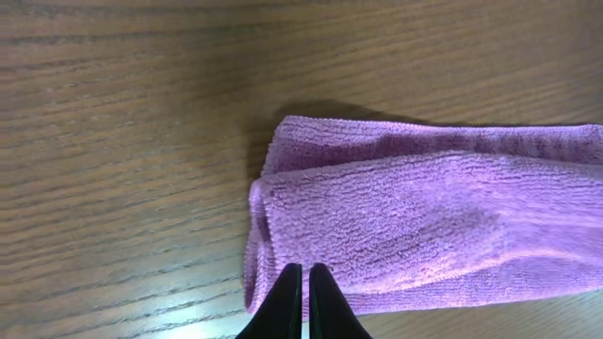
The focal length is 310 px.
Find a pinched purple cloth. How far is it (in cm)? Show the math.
Position in the image: (447, 215)
Endpoints: (423, 308), (426, 126)
Span in pixels = sqrt((426 - 423)^2 + (308 - 126)^2) = 182 px
Actual span: about 11.8 cm
Distance from the camera = focal length * actual span / span in pixels = 310 * 11.8 / 182 = 20.1 cm
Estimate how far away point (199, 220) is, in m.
0.174
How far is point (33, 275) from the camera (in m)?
0.157
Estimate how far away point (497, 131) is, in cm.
21.4
